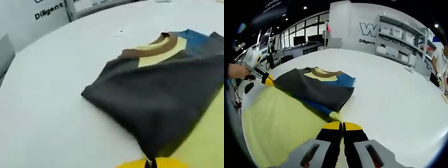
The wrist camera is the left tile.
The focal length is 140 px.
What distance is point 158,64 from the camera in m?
0.200

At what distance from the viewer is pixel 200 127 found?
4.54 inches

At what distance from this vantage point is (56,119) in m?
0.191

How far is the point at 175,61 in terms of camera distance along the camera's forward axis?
196 millimetres

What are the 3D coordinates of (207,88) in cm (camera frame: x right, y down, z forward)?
(12.3, 0.4, 14.5)

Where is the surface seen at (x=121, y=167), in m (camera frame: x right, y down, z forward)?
(0.004, 0.059, 0.084)

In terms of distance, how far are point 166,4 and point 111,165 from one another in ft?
2.901

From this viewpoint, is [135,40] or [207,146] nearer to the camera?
[207,146]

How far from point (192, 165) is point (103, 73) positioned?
0.636ft

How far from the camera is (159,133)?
11.8 cm

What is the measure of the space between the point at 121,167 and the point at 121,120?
0.067 meters

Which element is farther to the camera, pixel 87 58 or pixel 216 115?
pixel 87 58

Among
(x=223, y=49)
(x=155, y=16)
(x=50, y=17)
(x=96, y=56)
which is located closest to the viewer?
(x=223, y=49)

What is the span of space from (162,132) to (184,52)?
0.177 metres

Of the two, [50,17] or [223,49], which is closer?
[223,49]

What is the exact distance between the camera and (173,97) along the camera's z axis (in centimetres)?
14.7

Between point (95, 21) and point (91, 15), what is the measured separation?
0.282m

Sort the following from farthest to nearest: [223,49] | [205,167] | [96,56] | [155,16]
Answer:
1. [155,16]
2. [96,56]
3. [223,49]
4. [205,167]

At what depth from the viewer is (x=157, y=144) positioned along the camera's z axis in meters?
0.113

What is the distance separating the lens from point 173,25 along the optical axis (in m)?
0.365

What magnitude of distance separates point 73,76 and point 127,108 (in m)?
0.158

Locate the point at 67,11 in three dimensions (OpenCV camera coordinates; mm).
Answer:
(-888, -1299, 2132)

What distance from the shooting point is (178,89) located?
6.16 inches
